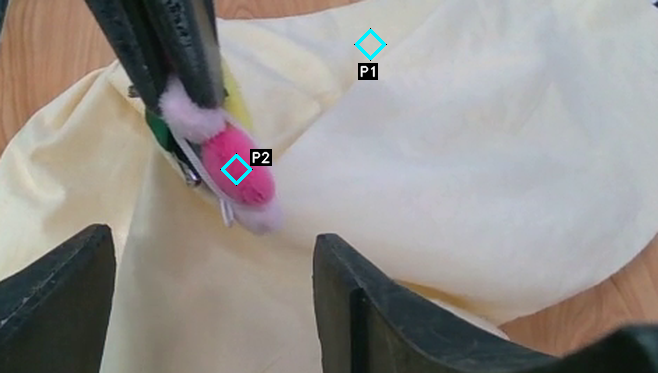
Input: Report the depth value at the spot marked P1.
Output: 41.4 centimeters
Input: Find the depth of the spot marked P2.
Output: 12.1 centimeters
